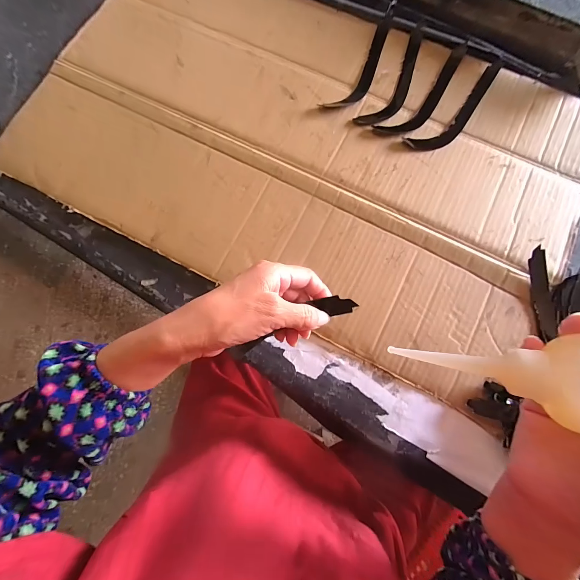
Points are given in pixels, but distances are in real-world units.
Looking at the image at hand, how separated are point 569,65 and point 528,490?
56.7 centimetres

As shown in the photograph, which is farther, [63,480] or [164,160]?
[164,160]

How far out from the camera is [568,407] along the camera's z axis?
6.31 inches

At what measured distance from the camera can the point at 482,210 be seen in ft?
1.261

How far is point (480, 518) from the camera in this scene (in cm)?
24.4

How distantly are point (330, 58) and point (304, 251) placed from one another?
32.1cm

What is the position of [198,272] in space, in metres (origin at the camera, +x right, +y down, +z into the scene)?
(-0.118, -0.022, 0.372)

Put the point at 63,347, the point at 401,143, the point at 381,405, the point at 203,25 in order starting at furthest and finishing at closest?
1. the point at 203,25
2. the point at 401,143
3. the point at 381,405
4. the point at 63,347

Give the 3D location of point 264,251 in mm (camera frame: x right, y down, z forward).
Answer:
(-33, -49, 371)

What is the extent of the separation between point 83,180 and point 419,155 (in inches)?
18.46

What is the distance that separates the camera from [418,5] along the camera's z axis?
0.457 m

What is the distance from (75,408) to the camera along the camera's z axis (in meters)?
0.195

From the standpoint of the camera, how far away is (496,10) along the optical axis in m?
0.424

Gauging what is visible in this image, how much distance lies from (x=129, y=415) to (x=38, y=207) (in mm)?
366

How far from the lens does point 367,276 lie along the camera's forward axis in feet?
1.202

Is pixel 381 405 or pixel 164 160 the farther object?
pixel 164 160

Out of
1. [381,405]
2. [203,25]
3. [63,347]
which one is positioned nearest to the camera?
[63,347]

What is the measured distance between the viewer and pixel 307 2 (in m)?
0.476

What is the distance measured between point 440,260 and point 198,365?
0.431 metres

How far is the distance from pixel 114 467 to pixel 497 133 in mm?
1426

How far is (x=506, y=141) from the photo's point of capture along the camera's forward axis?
0.412 metres

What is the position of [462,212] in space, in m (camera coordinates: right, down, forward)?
(0.229, -0.103, 0.382)
